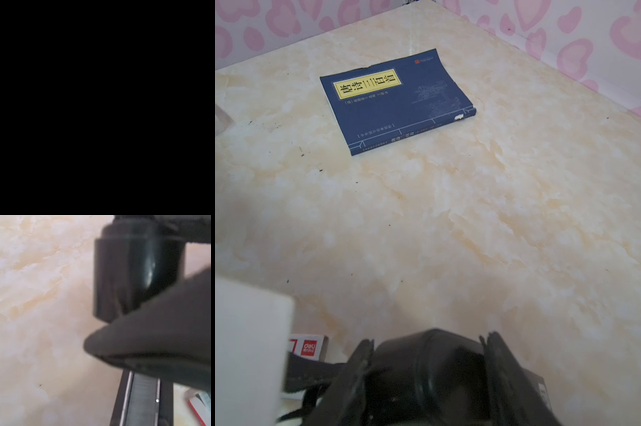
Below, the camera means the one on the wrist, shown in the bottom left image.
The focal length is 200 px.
- Tell me how far into the scene the spot at (93,230) sits, measured from the camera.
- approx. 25.8 centimeters
- Tell me how far into the scene the spot at (90,358) sits, measured from the camera.
- approx. 18.1 centimeters
- Tell me how far into the scene the spot at (32,265) sits, measured from the camera.
- approx. 23.6 centimeters
- Tell me how far into the scene the spot at (44,328) sits, measured from the camera.
- approx. 19.8 centimeters
- Tell me how far into the scene the spot at (46,339) sits, measured from the camera.
- approx. 19.3 centimeters
- Tell me how far into the scene the spot at (67,290) sits, measured from the camera.
- approx. 21.7 centimeters
- How far is the spot at (53,294) from me, looking through this camera?
- approx. 21.6 centimeters
